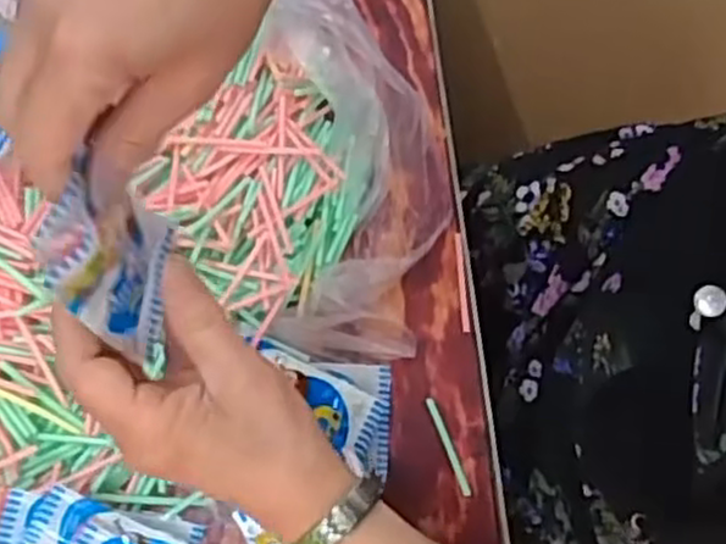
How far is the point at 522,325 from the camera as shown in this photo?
1.882 ft

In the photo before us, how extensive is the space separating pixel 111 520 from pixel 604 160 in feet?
1.242

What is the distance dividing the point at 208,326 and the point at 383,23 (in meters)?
0.299

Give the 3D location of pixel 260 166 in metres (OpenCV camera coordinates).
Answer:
(-0.060, -0.062, 0.519)

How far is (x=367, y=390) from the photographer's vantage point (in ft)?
1.643

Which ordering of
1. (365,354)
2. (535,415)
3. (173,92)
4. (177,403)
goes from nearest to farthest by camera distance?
1. (173,92)
2. (177,403)
3. (365,354)
4. (535,415)

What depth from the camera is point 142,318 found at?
0.384 metres

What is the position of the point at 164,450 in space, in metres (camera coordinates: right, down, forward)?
(-0.076, 0.068, 0.336)

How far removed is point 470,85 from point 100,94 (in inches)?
21.33

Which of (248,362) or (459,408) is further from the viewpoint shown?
(459,408)

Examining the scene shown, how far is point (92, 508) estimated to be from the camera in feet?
1.506

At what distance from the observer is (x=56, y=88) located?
0.285m

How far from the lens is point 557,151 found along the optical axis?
1.976ft

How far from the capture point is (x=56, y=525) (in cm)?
45.3

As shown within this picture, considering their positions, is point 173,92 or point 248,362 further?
point 248,362

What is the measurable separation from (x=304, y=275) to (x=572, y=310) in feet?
0.591

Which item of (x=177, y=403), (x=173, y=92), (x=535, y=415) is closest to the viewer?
(x=173, y=92)

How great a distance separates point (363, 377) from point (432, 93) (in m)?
0.193

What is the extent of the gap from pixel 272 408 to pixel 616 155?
13.44 inches

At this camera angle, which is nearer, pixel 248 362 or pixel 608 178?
pixel 248 362

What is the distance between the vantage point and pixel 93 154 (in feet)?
1.045

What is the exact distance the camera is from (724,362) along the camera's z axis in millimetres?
283

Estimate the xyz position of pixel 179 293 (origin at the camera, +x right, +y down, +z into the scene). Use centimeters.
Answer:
(-7.3, 0.8, 35.0)
